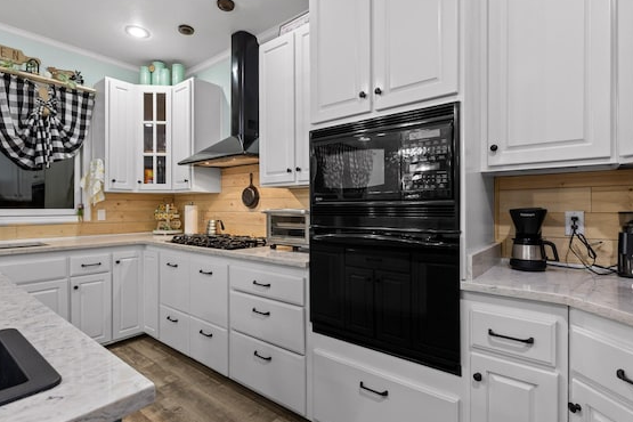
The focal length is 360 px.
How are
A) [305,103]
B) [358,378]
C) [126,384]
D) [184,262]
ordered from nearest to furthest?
[126,384], [358,378], [305,103], [184,262]

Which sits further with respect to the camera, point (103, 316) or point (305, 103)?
point (103, 316)

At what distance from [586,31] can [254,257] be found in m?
1.83

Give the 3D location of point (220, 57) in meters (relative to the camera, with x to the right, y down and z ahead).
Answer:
(-0.92, -1.48, 3.41)

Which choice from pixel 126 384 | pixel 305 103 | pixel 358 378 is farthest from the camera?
pixel 305 103

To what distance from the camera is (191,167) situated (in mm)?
3262

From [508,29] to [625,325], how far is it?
1196 millimetres

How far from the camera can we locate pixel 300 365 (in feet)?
6.39

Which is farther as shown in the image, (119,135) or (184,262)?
(119,135)

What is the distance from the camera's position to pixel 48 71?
303cm

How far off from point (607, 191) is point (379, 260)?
1.04 metres

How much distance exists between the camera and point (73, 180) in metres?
3.28

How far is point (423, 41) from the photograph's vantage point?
1561mm

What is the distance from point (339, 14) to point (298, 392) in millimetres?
2005

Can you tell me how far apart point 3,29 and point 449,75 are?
11.4 feet

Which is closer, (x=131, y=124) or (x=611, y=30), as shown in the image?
(x=611, y=30)

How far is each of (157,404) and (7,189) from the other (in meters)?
2.25

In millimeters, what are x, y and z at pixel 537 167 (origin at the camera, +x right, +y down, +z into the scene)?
(910, -182, 1528)

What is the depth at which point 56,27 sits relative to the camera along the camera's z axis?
9.33ft

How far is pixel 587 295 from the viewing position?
4.04 ft

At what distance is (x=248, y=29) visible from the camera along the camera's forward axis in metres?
2.95

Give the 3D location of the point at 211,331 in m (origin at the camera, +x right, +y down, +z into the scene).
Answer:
(-0.73, 0.83, 2.45)

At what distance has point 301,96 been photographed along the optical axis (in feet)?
7.41
